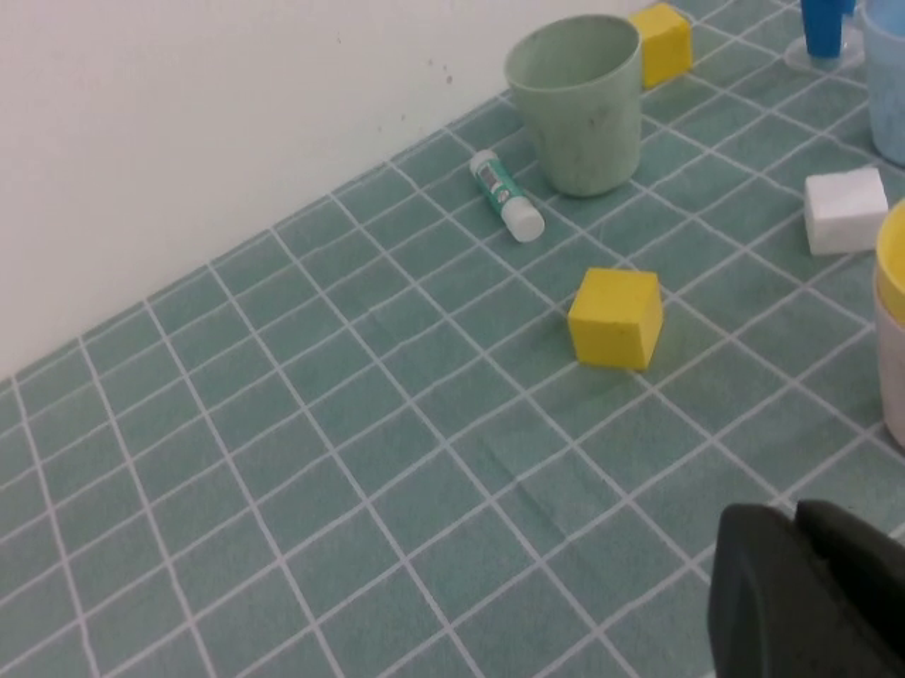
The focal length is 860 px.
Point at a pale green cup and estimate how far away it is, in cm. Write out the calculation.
Pixel: (573, 74)
Endpoints: (516, 105), (639, 105)
Apparent span = 639 - 516 = 123 px
Actual span ≈ 6.9 cm
Depth = focal length × actual span / apparent span = 860 × 6.9 / 123 = 48.2 cm
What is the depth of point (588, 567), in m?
0.361
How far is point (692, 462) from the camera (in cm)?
38.1
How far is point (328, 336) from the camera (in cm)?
50.4
